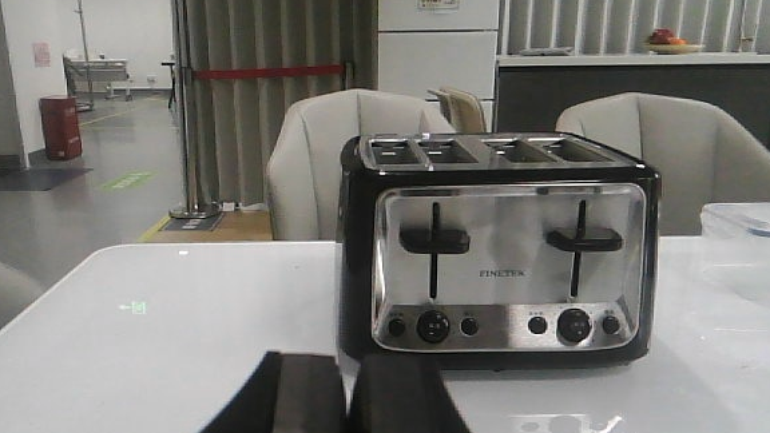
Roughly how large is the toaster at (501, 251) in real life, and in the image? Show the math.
Actual size ≈ 25.0 cm
Edge pixels: (341, 251), (655, 251)
Size in pixels = 655 - 341 = 314 px
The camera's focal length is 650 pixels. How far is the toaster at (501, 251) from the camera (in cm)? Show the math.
Distance = focal length · actual size / size in pixels = 650 · 25.0 / 314 = 51.8 cm
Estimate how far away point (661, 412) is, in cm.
50.4
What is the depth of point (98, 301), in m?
0.73
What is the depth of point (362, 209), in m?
0.52
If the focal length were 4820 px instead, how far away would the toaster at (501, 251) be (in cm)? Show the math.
Distance = focal length · actual size / size in pixels = 4820 · 25.0 / 314 = 383.8 cm
